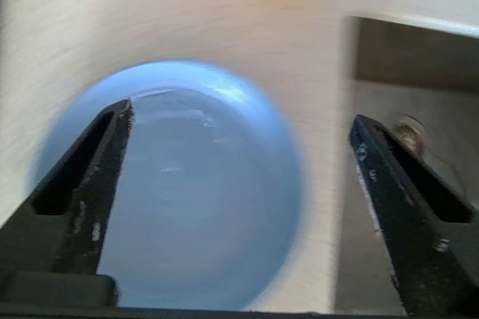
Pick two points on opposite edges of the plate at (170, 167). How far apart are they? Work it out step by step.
Real size ≈ 20.2 cm
Endpoints: (108, 76), (258, 295)
Apparent size = sqrt((258 - 108)^2 + (295 - 76)^2) = 265 px
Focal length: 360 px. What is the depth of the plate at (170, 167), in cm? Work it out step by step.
Distance from the camera = focal length * real size / apparent size = 360 * 20.2 / 265 = 27.4 cm
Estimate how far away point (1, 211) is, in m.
0.254
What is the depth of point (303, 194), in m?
0.292
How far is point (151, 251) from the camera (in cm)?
27.4
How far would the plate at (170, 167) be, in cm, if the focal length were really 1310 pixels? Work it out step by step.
Distance from the camera = focal length * real size / apparent size = 1310 * 20.2 / 265 = 99.9 cm
